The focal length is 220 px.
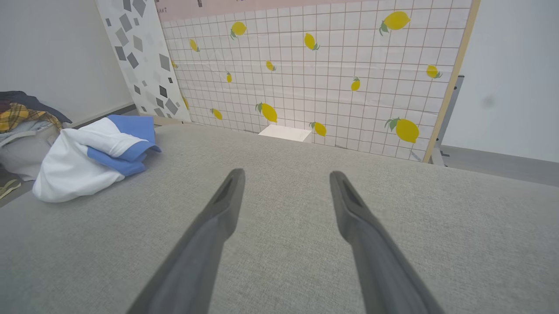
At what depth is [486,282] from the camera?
0.186 m

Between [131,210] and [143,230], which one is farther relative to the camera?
[131,210]

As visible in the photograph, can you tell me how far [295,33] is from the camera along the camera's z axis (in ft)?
2.607

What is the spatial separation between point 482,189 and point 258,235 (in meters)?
0.317

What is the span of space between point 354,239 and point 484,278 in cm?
21.2

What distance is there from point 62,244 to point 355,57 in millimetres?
856

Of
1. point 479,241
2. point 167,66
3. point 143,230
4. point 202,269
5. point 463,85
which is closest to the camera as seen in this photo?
point 202,269

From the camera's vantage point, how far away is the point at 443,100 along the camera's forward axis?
689 millimetres

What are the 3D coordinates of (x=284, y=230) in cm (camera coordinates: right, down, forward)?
(0.5, 8.8, 25.0)

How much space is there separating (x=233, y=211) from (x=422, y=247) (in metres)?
0.225

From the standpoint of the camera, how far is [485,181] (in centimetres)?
31.2

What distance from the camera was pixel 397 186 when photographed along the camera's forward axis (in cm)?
30.6

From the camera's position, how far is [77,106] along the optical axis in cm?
156.6

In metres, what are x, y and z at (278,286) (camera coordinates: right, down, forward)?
(-0.002, 0.122, 0.199)

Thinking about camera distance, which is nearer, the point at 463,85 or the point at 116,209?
the point at 116,209

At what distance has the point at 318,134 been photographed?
970 mm

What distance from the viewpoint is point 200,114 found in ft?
4.125

